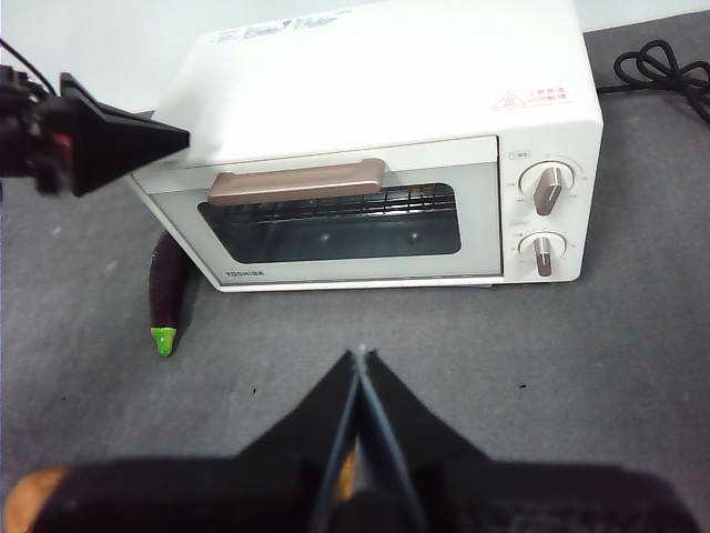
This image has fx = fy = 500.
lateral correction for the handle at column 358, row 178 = left 0.3 centimetres
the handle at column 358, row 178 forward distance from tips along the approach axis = 23.2 centimetres
